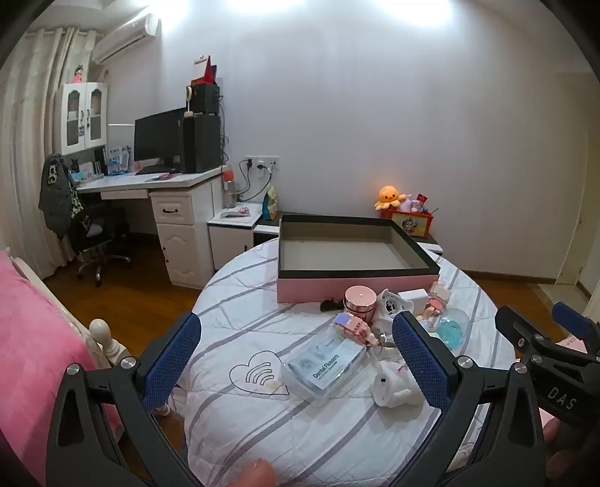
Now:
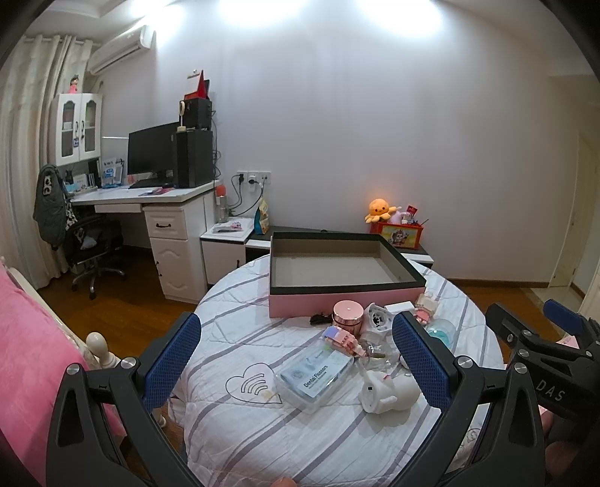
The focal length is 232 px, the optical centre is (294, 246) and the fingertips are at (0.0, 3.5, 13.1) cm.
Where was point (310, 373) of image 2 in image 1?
[320, 363]
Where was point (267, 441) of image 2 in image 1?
[272, 435]
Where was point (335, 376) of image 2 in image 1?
[346, 366]
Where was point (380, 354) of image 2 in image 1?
[392, 344]
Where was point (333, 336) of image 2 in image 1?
[344, 323]
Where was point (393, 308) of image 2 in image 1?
[407, 295]
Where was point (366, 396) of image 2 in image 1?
[378, 389]
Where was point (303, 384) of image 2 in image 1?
[312, 375]
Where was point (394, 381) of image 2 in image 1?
[408, 373]
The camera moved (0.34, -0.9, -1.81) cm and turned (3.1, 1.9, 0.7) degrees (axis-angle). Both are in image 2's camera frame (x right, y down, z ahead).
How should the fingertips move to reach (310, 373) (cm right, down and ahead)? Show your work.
Same point in image 1: (320, 363)
Lens distortion: too large to triangulate
Depth by eye ≈ 23.0 cm
Right of the camera ≈ 1.8 cm
Down from the camera ≈ 14.2 cm
From the fingertips = (right, down, depth) - fingertips = (1.8, 14.2, 23.0) - (0.0, 3.5, 13.1) = (1.8, 10.7, 9.9) cm
Between the fingers? no
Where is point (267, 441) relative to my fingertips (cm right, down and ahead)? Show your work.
Same point in image 1: (272, 435)
Lens distortion: too large to triangulate
Depth by eye ≈ 17.3 cm
Right of the camera ≈ -2.7 cm
Down from the camera ≈ 19.9 cm
From the fingertips = (right, down, depth) - fingertips = (-2.7, 19.9, 17.3) - (0.0, 3.5, 13.1) = (-2.7, 16.4, 4.2) cm
Between the fingers? no
